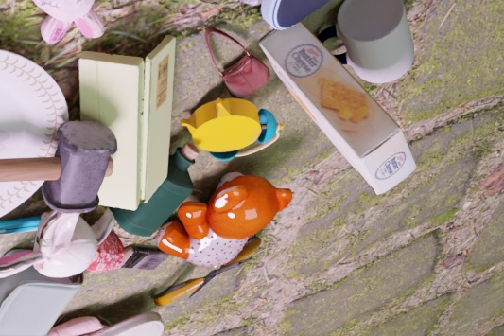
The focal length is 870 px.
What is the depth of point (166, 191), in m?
1.054
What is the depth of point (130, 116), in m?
0.916
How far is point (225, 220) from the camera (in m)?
1.160
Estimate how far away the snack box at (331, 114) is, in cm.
100.5
